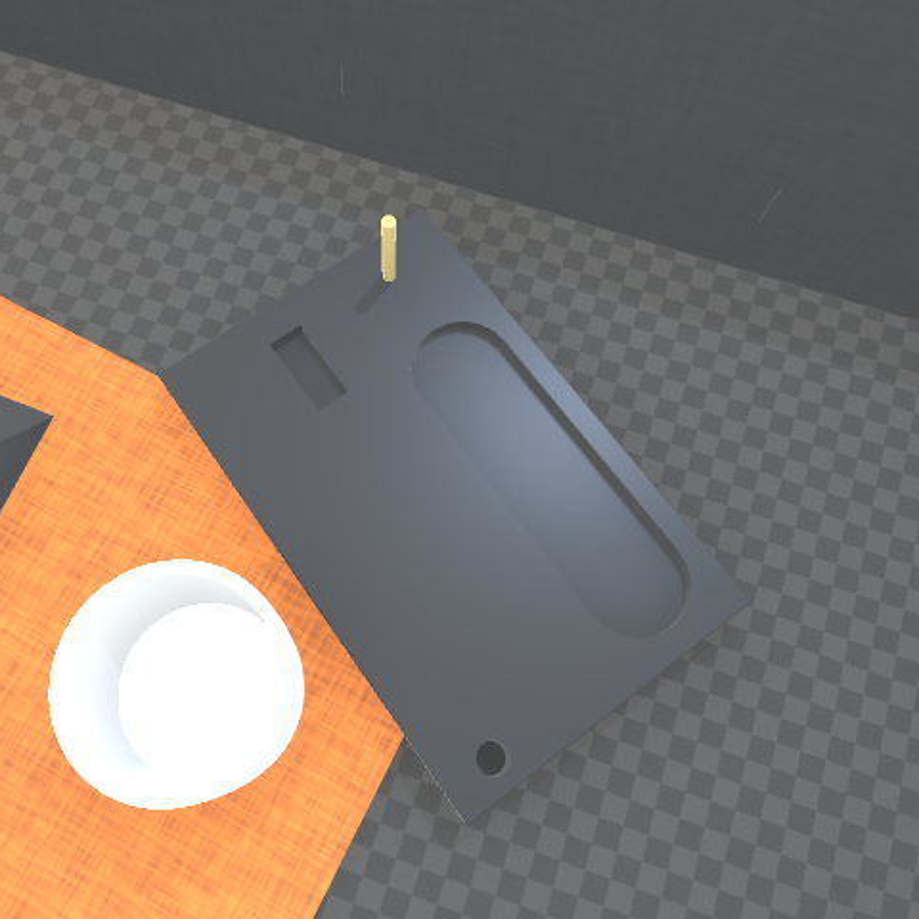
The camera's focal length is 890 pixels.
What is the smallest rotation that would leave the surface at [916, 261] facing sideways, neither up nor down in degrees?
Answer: 0
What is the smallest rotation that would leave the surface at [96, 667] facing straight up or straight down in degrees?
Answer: 89
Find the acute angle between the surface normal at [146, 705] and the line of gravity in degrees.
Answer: 0
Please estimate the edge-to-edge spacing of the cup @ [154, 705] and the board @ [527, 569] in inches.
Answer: 0.5
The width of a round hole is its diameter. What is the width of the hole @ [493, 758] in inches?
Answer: 0.5
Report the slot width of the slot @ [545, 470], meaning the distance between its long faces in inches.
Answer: 1.7
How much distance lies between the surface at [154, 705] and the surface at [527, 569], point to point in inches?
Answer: 5.9
